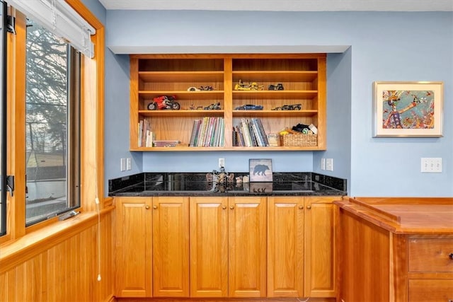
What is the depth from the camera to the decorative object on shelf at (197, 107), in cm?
253.6
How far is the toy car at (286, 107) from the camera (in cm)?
241.4
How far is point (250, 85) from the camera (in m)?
2.346
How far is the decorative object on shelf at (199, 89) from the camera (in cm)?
238.3
